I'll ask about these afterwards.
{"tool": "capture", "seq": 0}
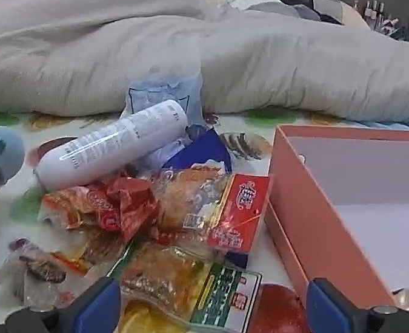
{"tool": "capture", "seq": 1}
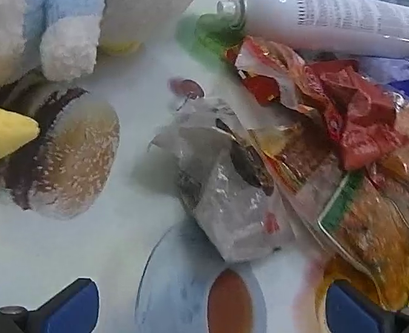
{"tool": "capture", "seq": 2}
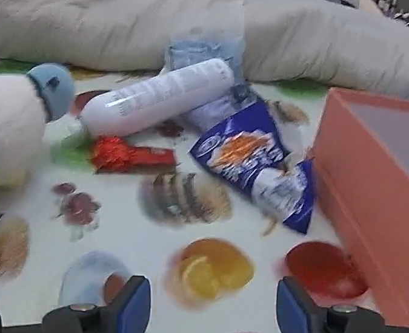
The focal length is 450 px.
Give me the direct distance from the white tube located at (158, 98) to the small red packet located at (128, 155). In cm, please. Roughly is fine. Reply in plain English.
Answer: About 9 cm.
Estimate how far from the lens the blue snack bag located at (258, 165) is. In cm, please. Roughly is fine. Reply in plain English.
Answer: About 51 cm.
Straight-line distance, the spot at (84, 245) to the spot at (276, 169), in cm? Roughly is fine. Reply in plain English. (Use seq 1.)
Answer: Around 13 cm, point to point.
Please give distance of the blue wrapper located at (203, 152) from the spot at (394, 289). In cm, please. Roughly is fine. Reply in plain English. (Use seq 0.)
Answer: They're about 28 cm apart.
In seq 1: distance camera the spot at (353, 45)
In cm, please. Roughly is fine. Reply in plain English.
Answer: 39 cm.
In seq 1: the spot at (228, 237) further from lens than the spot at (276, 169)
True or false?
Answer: false
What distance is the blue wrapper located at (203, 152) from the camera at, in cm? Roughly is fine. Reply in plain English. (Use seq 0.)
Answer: Roughly 57 cm from the viewpoint.
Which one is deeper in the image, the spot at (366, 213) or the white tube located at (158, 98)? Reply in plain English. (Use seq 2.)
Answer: The white tube located at (158, 98), by depth.
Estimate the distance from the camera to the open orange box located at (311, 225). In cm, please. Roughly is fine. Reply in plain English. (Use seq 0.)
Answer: Maybe 42 cm.
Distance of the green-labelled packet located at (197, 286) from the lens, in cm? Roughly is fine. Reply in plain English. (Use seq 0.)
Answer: That's 44 cm.
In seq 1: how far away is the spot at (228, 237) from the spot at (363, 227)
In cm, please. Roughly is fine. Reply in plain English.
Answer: roughly 11 cm
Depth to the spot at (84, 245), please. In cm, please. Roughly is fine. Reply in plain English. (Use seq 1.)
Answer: Roughly 20 cm from the viewpoint.
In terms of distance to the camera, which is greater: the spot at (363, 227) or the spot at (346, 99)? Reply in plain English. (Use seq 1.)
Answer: That's the spot at (346, 99).
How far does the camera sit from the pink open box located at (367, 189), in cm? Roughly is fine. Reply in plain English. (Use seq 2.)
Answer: Looks like 43 cm.
